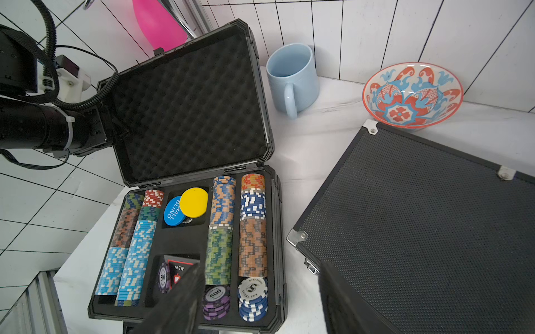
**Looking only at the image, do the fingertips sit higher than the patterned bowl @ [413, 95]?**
no

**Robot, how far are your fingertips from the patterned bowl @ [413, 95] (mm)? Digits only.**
375

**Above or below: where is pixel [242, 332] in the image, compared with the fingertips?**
below

